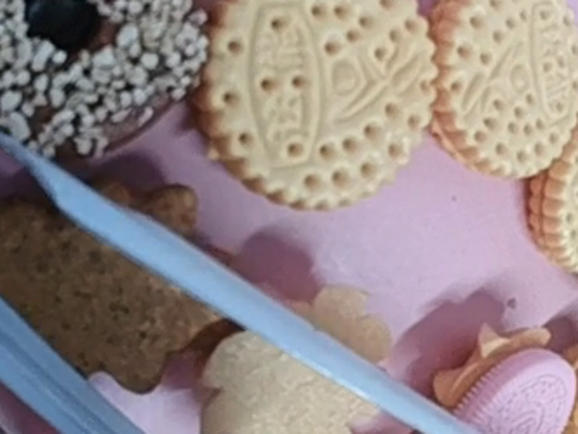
Input: What's the 3D distance the spot at pixel (354,386) to the spot at pixel (455,112), in cm? Return JSON.
Output: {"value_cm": 5.7}
Input: Farther one, the spot at pixel (455,112) or the spot at pixel (544,211)? Return JSON.
Output: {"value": "spot at pixel (544,211)"}
Input: How far away does the spot at pixel (143,61) sit from the point where this was shot, in cm? Return JSON.
Output: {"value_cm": 8.3}
Input: hey which is further back, the spot at pixel (268,278) or the spot at pixel (9,342)
Return JSON.
Output: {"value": "spot at pixel (268,278)"}
Input: Looking at this photo, what's the depth of the spot at pixel (375,359), in cm? Return JSON.
Output: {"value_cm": 12.0}
Input: How far does the spot at pixel (354,386) lie from the point of view of this shot, in cm? Return JSON.
Output: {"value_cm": 11.2}
Input: Estimate the true distance between the spot at pixel (544,211) and the spot at pixel (143,61). In cm, please. Return JSON.
Output: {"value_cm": 10.4}
